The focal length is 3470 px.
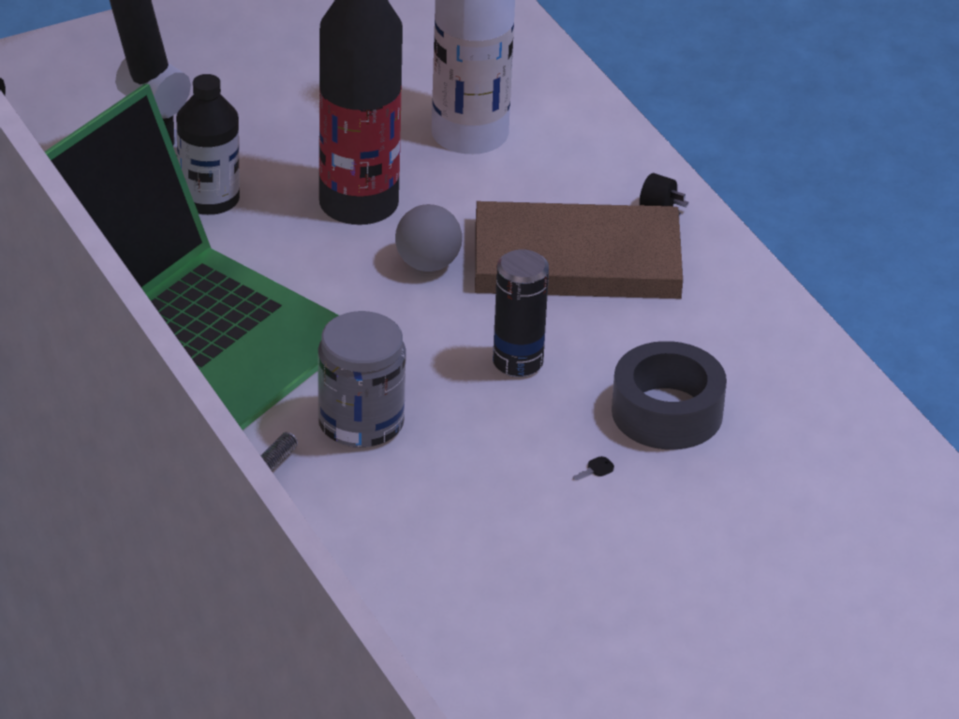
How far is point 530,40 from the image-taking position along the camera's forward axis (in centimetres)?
405.8

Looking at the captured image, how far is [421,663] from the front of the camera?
128.96 inches

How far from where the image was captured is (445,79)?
3.834 metres

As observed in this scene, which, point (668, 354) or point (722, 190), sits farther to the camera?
point (722, 190)

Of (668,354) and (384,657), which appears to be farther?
(668,354)

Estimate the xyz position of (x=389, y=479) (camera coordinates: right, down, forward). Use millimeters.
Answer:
(-90, 120, 3470)

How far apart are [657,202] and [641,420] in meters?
0.366

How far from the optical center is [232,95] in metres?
3.955

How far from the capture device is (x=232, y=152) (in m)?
3.749

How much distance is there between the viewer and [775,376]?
361.0 cm

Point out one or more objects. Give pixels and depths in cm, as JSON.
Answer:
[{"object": "box", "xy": [584, 247], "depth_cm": 372.0}, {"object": "ball", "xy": [428, 238], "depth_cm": 367.5}]

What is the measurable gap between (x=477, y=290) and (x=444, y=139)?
261 millimetres

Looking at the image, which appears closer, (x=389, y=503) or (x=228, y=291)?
(x=389, y=503)

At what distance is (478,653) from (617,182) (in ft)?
2.486

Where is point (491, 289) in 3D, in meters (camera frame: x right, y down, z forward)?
(0.012, -0.074, 3.695)

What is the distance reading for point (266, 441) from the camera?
3508mm

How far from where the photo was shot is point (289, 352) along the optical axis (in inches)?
141.57

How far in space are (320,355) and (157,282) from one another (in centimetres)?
28.9
